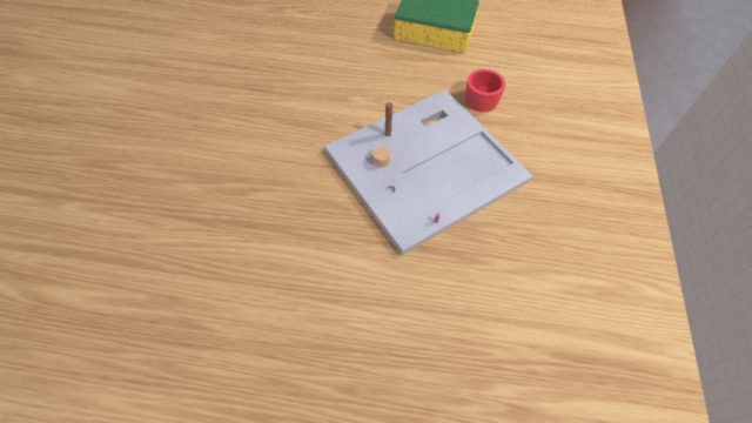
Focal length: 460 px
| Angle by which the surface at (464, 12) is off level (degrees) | 0 |
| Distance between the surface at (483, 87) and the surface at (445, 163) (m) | 0.119 |
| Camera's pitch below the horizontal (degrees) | 58 |
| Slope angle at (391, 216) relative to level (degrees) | 0 |
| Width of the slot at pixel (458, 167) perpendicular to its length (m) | 0.050 |
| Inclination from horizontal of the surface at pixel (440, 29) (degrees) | 87 |
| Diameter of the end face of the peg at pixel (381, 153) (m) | 0.018 |
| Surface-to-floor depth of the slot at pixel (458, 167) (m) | 0.004 |
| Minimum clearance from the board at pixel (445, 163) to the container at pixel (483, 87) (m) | 0.011 |
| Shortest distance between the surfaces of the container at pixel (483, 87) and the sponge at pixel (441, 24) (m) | 0.059 |
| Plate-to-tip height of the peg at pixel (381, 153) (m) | 0.011 |
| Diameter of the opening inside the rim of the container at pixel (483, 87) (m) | 0.033 |
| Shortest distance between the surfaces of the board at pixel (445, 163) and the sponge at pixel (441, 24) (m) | 0.076 |
